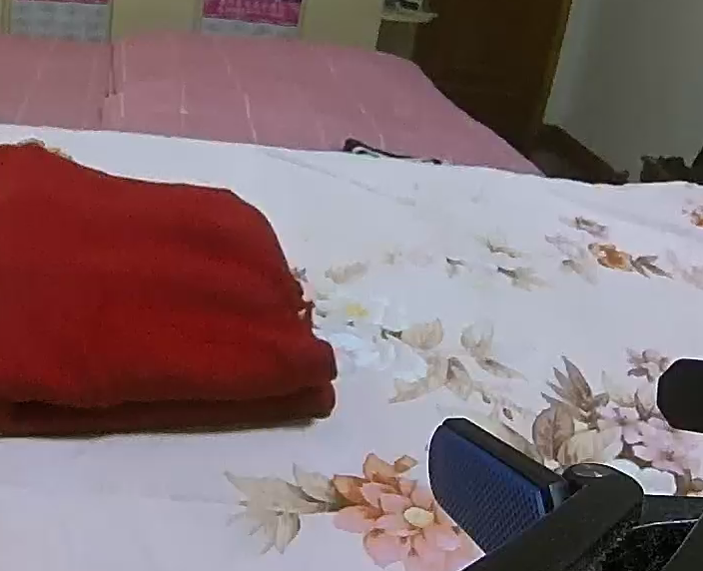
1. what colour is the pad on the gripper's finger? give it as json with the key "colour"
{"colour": "blue"}
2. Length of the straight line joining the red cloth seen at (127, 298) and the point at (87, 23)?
Close to 261.6 centimeters.
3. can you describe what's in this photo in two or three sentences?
a folded piece of fabric sits on a light sheet printed with flowers and leaves. part of a gripper reaches in from the lower right. behind, there's a pink striped surface, with a dark brown door-like panel and a pale wall further back.
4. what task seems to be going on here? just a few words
probably folding or handling clothes
